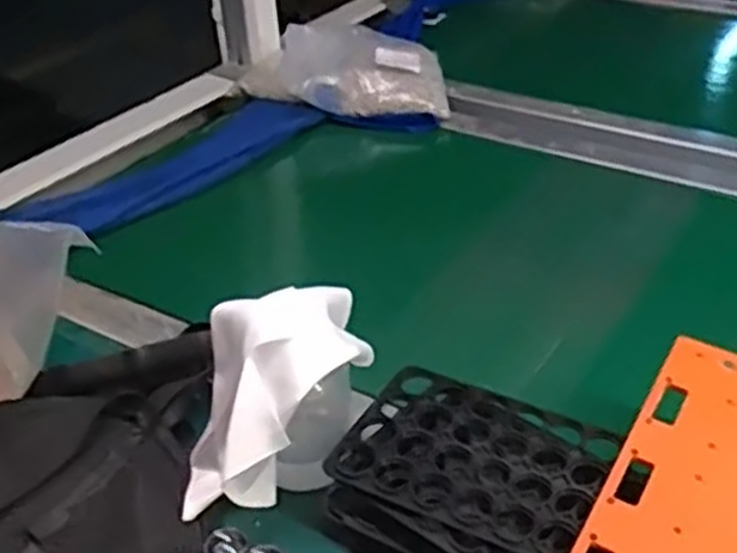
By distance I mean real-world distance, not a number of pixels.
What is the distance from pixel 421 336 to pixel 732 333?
22.8 centimetres

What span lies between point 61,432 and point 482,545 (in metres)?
0.270

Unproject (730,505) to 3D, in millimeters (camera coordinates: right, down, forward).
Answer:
(180, 114, 423)

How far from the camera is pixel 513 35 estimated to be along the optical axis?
142.8 cm

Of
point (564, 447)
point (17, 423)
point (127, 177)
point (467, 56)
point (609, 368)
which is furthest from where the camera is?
point (467, 56)

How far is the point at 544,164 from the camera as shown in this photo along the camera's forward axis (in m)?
0.855

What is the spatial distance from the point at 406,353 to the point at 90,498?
22.1 centimetres

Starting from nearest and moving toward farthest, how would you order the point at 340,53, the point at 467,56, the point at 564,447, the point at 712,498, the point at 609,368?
the point at 712,498 < the point at 564,447 < the point at 609,368 < the point at 340,53 < the point at 467,56

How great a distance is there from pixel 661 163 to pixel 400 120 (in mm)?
281

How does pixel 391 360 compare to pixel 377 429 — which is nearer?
pixel 377 429

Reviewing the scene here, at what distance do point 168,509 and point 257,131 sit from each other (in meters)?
0.525

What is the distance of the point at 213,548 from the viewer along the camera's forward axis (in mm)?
435

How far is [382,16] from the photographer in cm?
132.8

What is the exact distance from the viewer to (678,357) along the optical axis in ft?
1.637

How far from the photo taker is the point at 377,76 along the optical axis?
3.193 ft

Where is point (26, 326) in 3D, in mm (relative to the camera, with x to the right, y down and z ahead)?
(-228, 33, 592)

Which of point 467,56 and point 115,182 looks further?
point 467,56

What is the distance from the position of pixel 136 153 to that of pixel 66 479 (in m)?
0.524

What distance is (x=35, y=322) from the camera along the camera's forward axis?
0.593 meters

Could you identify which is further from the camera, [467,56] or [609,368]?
[467,56]

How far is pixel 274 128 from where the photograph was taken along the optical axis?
3.099 feet

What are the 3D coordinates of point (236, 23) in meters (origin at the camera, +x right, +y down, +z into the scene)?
(-0.167, -0.321, 1.117)

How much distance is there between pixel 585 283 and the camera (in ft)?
2.299
